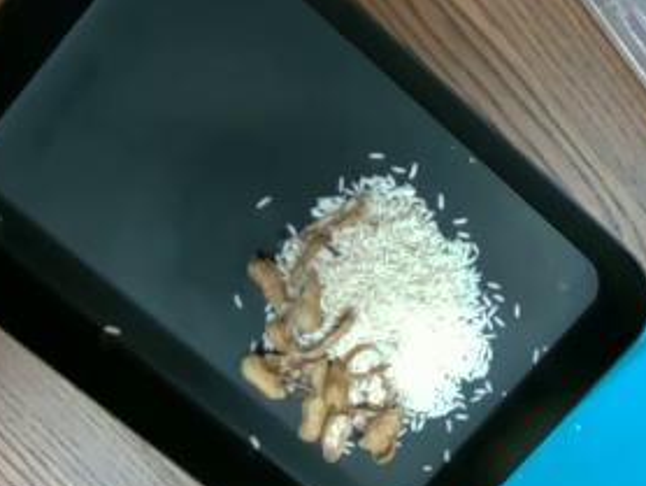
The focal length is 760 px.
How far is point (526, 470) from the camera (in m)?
0.36
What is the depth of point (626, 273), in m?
0.33
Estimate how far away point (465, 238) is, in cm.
33.6
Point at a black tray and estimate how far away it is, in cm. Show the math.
Pixel: (177, 82)
Edges: (105, 408), (412, 56)
Apparent size = √((412 − 105)² + (408 − 56)²) = 467 px
Real size ≈ 19.4 cm
Depth = focal length × real size / apparent size = 760 × 19.4 / 467 = 31.6 cm
